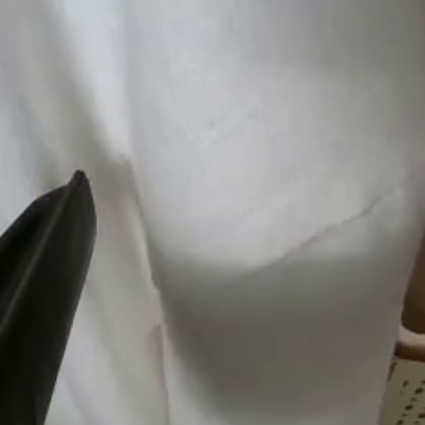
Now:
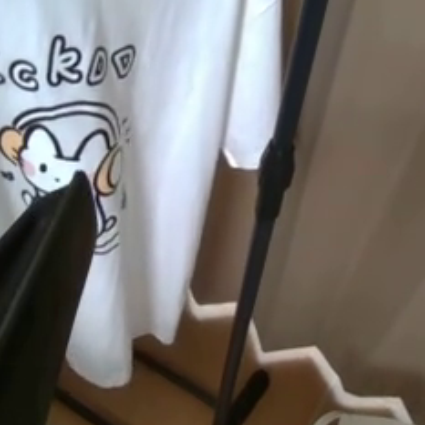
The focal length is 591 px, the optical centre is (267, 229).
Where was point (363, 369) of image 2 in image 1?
[421, 312]
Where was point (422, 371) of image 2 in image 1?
out of view
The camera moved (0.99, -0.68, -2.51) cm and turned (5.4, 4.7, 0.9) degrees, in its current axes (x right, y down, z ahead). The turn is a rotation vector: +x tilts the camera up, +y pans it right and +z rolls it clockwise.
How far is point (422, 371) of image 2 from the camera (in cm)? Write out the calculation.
Same point in image 1: out of view, so can't triangulate
Depth by eye ≈ 112.1 cm
